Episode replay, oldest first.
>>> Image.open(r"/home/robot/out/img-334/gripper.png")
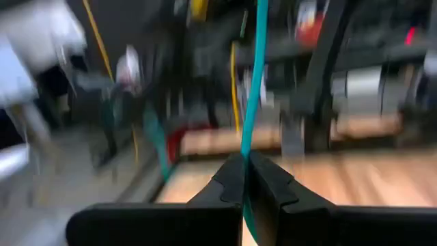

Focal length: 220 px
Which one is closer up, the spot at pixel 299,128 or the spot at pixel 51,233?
spot at pixel 299,128
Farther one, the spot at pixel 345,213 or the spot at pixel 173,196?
spot at pixel 173,196
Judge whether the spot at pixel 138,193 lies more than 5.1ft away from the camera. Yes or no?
Yes
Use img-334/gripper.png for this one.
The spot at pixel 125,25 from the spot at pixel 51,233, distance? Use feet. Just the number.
9.0
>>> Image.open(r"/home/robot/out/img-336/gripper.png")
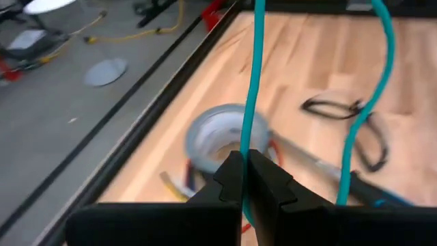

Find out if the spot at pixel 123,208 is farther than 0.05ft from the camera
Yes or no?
Yes
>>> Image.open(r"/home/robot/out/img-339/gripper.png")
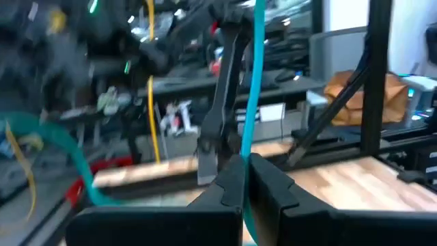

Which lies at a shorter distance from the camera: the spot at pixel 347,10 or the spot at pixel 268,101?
spot at pixel 268,101
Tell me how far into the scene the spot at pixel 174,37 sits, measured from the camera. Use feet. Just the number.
1.3
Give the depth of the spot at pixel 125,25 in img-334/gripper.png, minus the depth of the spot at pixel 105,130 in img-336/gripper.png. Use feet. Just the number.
5.3
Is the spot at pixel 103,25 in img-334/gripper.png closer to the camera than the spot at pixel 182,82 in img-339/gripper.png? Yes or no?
No
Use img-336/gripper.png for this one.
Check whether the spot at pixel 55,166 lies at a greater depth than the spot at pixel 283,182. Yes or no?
Yes
